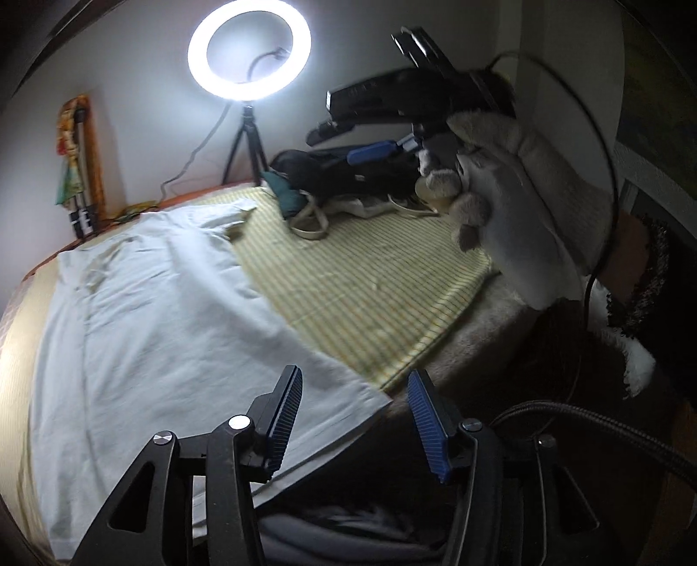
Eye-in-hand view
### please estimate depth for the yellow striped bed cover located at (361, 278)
28.8 centimetres

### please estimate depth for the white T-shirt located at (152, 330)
20.3 centimetres

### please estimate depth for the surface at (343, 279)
28.6 centimetres

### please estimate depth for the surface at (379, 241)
35.5 centimetres

